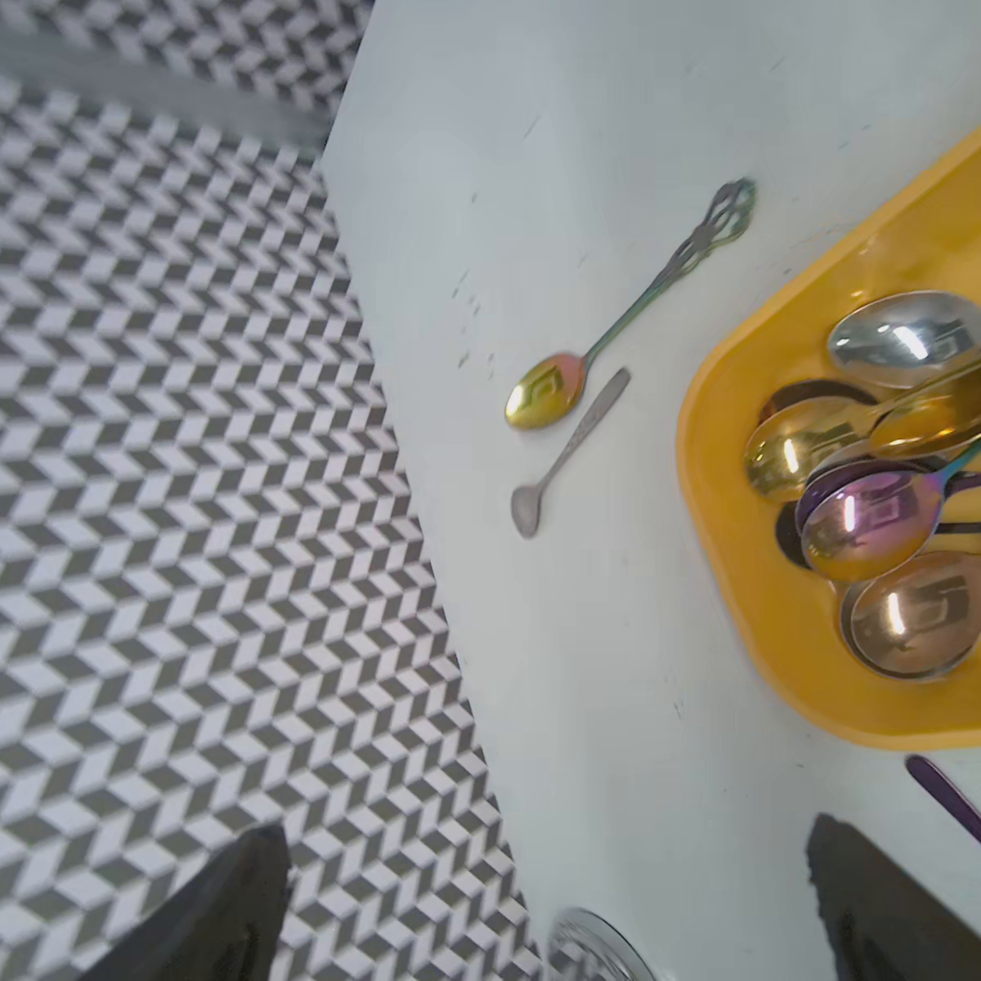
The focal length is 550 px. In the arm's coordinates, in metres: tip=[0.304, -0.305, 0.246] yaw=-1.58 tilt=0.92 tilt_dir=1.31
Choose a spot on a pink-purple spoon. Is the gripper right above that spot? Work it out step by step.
Pink-purple spoon: at (871, 528)
Going straight down, the gripper lands at: (934, 567)
Offset right in the picture ≈ -0.019 m
Offset up in the picture ≈ 0.014 m
Picture right, in the arm's axes = (cos(yaw), sin(yaw)) = (cos(-1.58), sin(-1.58)) = (-0.009, -1.000)
Picture up, in the arm's axes = (-sin(yaw), cos(yaw)) = (1.000, -0.009)
Move = offset right * picture right + offset up * picture up = -0.019 * (-0.009, -1.000) + 0.014 * (1.000, -0.009) = (0.014, 0.019) m
Target = tip + move = (0.304, -0.305) + (0.014, 0.019) = (0.318, -0.286) m
Distance to move = sqrt(0.014^2 + 0.019^2) = 0.024 m
Lined up (within 0.02 m)? 0.024 >= 0.02, so no
